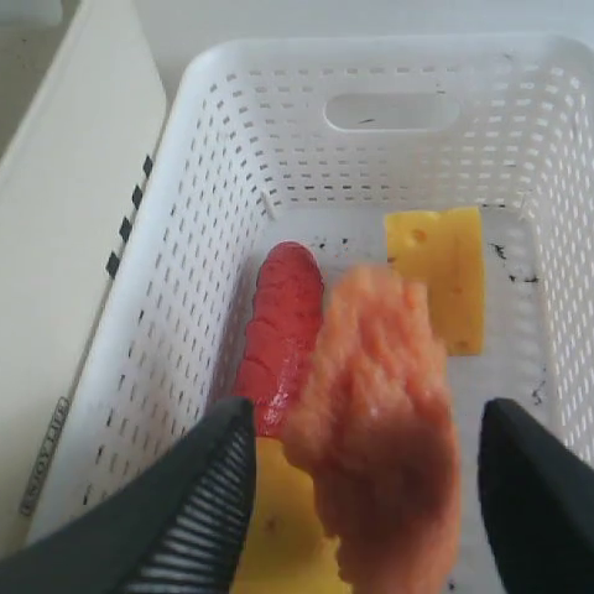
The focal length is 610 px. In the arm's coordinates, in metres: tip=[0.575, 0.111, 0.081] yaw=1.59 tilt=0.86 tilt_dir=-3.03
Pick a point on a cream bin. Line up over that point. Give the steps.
Cream bin: pixel (58, 286)
Going straight down, the gripper lands at: (362, 434)
Offset right in the image: about -0.073 m
Offset up in the image: about 0.037 m
Image right, in the arm's axes = (cos(yaw), sin(yaw)) = (cos(1.59), sin(1.59)) = (-0.019, 1.000)
Image up, in the arm's axes = (-sin(yaw), cos(yaw)) = (-1.000, -0.019)
Move = offset right * image right + offset up * image up = -0.073 * (-0.019, 1.000) + 0.037 * (-1.000, -0.019) = (-0.036, -0.074) m
New position = tip + move = (0.575, 0.111) + (-0.036, -0.074) = (0.539, 0.037) m
Length of the move = sqrt((-0.036)^2 + (-0.074)^2) = 0.082 m
Lined up before moving (within 0.02 m)? 0.082 >= 0.02, so no
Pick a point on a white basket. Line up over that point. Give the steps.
White basket: pixel (581, 246)
Going straight down, the gripper lands at: (362, 434)
Offset right in the image: about 0.067 m
Offset up in the image: about 0.075 m
Image right, in the arm's axes = (cos(yaw), sin(yaw)) = (cos(1.59), sin(1.59)) = (-0.019, 1.000)
Image up, in the arm's axes = (-sin(yaw), cos(yaw)) = (-1.000, -0.019)
Move = offset right * image right + offset up * image up = 0.067 * (-0.019, 1.000) + 0.075 * (-1.000, -0.019) = (-0.076, 0.066) m
New position = tip + move = (0.575, 0.111) + (-0.076, 0.066) = (0.499, 0.177) m
Length of the move = sqrt((-0.076)^2 + 0.066^2) = 0.101 m
Lined up before moving (within 0.02 m)? 0.101 >= 0.02, so no
